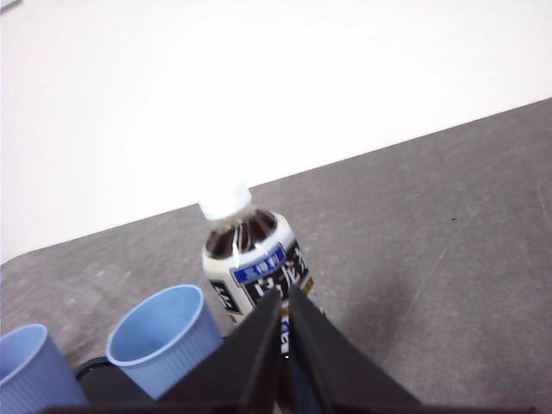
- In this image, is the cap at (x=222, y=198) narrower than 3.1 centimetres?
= Yes
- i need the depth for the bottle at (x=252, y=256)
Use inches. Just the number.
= 8.7
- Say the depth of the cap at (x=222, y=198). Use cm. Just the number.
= 22.5
